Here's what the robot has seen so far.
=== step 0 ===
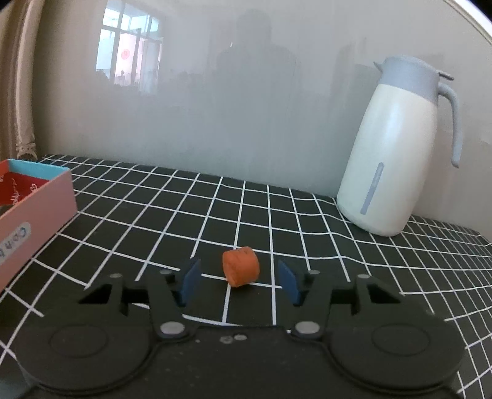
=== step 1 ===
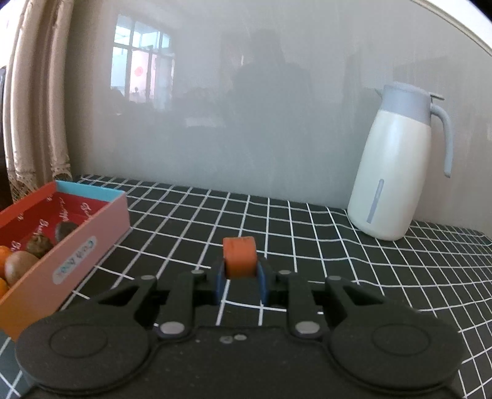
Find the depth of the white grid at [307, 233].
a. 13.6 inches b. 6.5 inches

a.

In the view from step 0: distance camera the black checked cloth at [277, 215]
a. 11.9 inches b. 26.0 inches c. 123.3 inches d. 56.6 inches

a.

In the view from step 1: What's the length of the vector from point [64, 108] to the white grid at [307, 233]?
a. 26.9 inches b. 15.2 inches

a.

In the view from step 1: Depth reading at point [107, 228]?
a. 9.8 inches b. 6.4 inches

a.

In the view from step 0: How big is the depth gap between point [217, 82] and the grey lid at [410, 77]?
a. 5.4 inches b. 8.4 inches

a.

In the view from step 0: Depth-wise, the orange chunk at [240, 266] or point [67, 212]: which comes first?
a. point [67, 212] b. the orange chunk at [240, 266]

b.

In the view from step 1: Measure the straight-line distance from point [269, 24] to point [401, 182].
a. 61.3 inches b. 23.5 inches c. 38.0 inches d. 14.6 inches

d.

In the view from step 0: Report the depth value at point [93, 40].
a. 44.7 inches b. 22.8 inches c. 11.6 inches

c.

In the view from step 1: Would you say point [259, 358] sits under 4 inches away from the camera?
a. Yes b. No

a.

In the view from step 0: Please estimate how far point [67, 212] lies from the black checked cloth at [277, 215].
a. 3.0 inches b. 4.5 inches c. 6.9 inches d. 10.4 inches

d.

